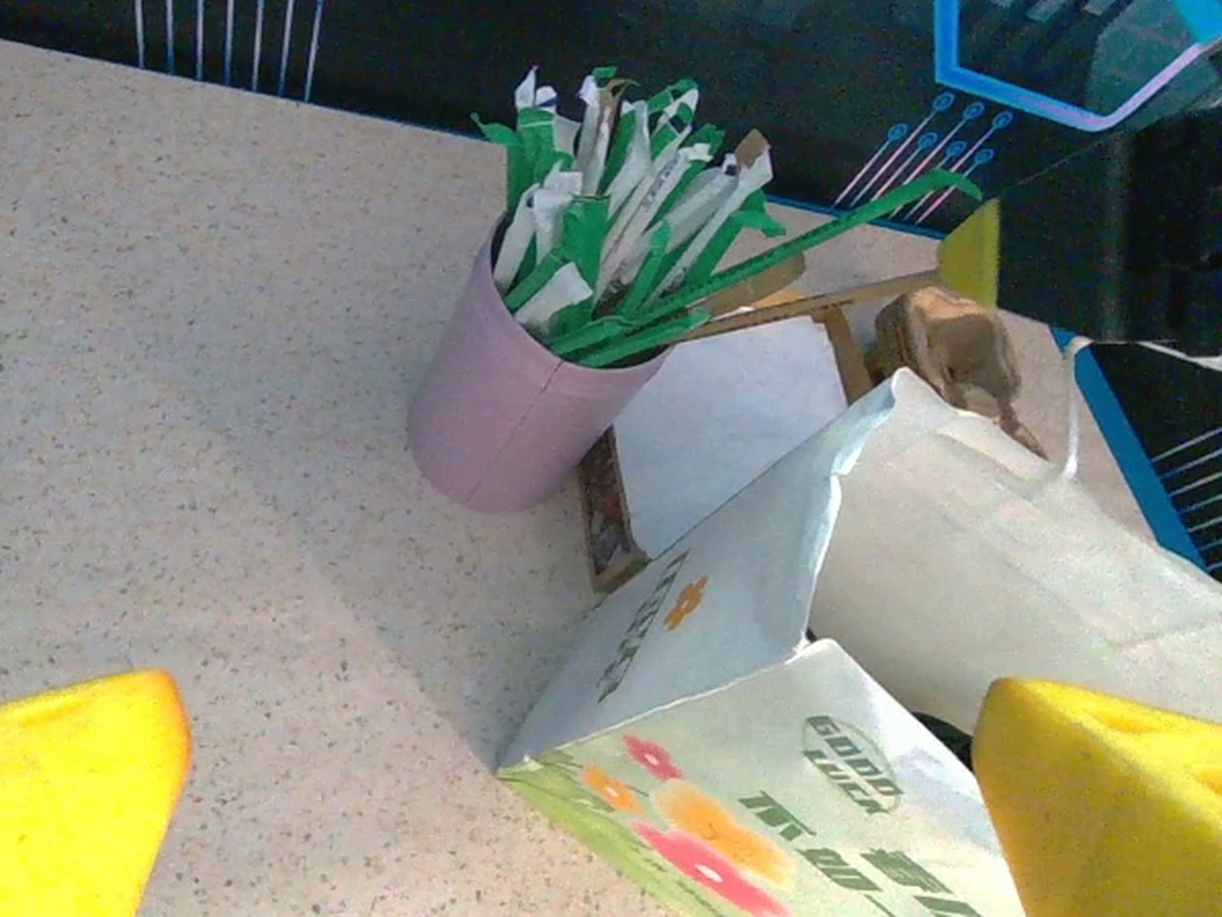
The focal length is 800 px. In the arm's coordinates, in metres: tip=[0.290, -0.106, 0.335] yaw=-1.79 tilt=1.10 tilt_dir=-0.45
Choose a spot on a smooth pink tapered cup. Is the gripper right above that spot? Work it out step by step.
Smooth pink tapered cup: at (506, 416)
Where the gripper would land: (281, 878)
Error right in the picture ≈ 0.056 m
Error up in the picture ≈ 0.193 m
Picture right, in the arm's axes = (cos(yaw), sin(yaw)) = (cos(-1.79), sin(-1.79)) = (-0.217, -0.976)
Picture up, in the arm's axes = (-sin(yaw), cos(yaw)) = (0.976, -0.217)
Move = error right · picture right + error up · picture up = 0.056 · (-0.217, -0.976) + 0.193 · (0.976, -0.217) = (0.176, -0.097) m
Goal = tip + move = (0.290, -0.106) + (0.176, -0.097) = (0.466, -0.203) m
Distance to move = √(0.176² + (-0.097)²) = 0.201 m
Lined up (within 0.02 m)? 0.201 ≥ 0.02, so no
